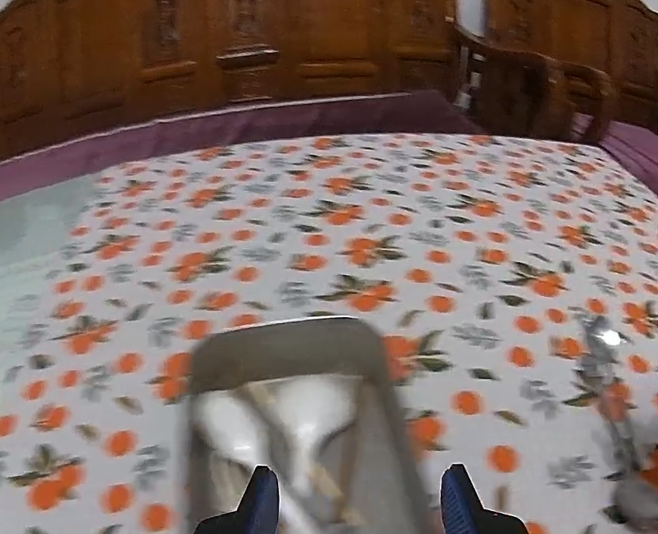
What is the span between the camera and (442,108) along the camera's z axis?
1.159 meters

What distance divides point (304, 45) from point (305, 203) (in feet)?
2.879

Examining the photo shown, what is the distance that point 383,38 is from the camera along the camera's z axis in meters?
1.203

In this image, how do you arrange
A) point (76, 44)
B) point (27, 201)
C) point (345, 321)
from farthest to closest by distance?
point (76, 44) > point (27, 201) > point (345, 321)

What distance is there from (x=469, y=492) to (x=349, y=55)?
51.29 inches

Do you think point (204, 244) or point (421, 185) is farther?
point (421, 185)

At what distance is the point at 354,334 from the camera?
293 mm

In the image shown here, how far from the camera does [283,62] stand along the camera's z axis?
1204mm

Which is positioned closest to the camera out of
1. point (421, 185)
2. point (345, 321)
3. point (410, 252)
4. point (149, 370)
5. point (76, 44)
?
point (345, 321)

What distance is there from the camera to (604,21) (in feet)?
3.921

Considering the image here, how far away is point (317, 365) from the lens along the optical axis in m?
0.311

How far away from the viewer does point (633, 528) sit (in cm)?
21.0

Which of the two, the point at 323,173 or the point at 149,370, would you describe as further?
the point at 323,173

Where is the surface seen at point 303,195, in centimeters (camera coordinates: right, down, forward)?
(-3.0, -8.5, 53.7)

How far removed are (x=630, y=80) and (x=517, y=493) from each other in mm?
1632

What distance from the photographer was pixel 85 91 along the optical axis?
1145mm

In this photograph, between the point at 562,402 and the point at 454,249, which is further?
the point at 454,249

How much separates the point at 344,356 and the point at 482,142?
1.721 feet

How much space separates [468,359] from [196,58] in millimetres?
1175

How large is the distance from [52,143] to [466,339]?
135.0 centimetres

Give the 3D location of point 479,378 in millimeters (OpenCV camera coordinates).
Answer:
(111, 80, 316)

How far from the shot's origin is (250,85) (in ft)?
3.990

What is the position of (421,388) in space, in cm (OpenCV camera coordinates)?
(6.5, 8.5, 31.1)
